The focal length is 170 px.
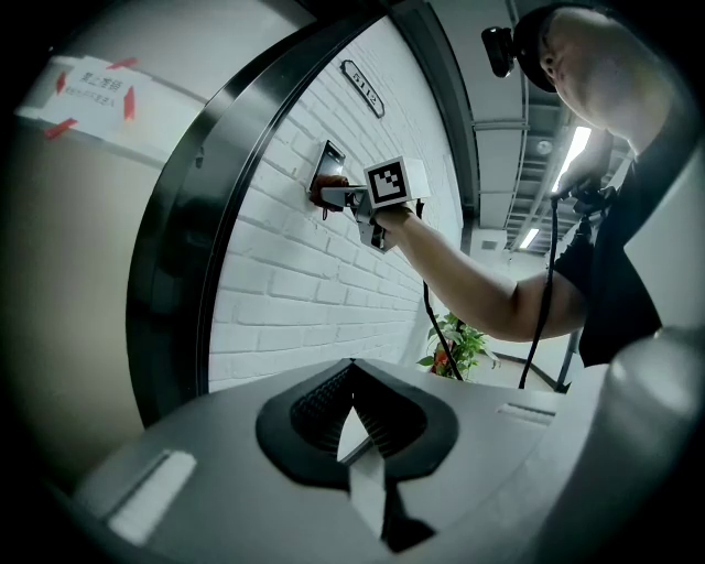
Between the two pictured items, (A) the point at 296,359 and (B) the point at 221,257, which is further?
(A) the point at 296,359

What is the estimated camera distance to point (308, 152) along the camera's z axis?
0.333 meters

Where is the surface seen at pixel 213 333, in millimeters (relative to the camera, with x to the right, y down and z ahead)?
(-257, 97, 245)

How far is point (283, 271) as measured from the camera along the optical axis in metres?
0.347

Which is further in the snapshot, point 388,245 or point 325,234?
point 325,234

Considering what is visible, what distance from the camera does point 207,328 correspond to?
22.5 cm

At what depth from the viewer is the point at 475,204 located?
2854 millimetres

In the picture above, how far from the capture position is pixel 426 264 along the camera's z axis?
0.843ft

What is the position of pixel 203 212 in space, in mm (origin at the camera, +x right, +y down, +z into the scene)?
(-215, -98, 181)

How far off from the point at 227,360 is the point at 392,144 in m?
0.934

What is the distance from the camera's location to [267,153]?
26.2cm

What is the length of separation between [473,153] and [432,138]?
4.495 ft

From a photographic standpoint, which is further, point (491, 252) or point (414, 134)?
point (491, 252)

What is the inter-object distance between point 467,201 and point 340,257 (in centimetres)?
383.5

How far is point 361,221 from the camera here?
308 millimetres

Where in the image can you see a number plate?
(362, 88)

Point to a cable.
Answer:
(541, 321)

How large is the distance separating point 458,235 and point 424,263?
10.867ft

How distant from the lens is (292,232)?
1.139 feet
